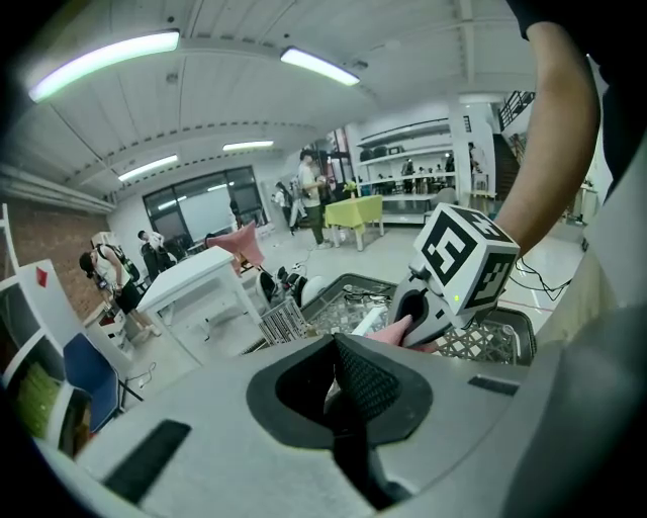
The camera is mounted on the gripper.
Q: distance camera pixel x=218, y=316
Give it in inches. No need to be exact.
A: I'd say 61 in.
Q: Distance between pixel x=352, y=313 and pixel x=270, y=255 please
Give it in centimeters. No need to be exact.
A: Estimated: 292 cm.
